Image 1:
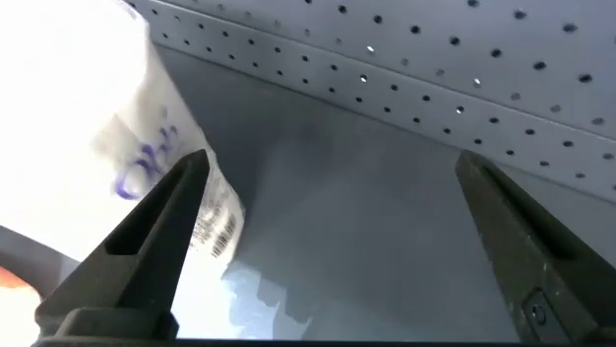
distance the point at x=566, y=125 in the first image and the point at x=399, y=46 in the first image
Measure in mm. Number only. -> 120
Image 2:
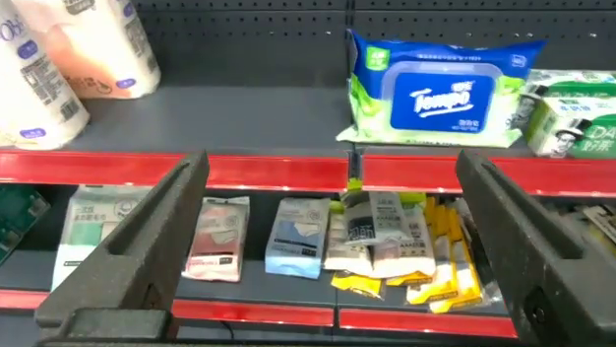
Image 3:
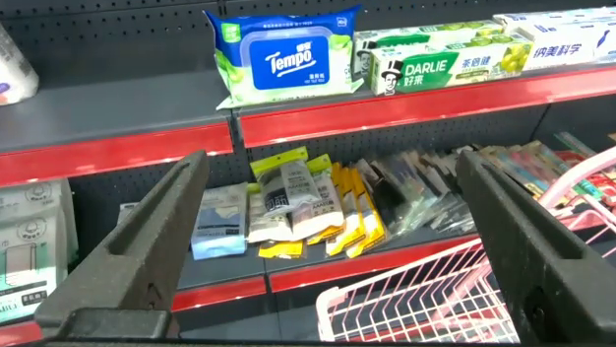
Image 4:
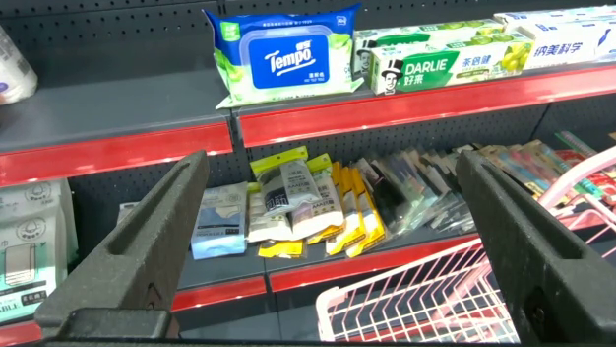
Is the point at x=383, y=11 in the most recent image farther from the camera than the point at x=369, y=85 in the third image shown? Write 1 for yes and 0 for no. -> 1
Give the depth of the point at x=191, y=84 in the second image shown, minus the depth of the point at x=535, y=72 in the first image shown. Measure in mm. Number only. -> 283
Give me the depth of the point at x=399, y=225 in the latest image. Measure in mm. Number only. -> 760
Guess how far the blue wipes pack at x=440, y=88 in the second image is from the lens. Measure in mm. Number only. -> 320
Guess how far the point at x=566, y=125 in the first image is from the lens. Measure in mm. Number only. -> 213
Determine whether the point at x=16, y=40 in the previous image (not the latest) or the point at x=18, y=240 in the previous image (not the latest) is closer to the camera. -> point at x=16, y=40 in the previous image (not the latest)
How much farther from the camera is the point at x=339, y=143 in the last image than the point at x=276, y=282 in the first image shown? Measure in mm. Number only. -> 665
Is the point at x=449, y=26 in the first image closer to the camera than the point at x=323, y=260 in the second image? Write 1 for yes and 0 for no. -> 1
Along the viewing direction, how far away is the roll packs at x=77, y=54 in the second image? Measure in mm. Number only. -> 404
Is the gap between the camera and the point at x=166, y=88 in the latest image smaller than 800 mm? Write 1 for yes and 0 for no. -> 1
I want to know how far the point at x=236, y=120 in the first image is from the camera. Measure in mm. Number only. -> 267
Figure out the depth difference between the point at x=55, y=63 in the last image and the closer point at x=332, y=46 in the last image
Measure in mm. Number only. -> 141
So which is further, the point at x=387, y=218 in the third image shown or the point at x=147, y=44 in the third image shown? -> point at x=387, y=218 in the third image shown
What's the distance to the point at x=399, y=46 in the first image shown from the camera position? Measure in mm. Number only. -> 225
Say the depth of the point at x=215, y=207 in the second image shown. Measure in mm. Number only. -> 781
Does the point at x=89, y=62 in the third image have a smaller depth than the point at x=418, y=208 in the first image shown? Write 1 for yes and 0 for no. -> 0
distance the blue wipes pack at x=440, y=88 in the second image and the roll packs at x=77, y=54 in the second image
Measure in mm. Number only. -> 434
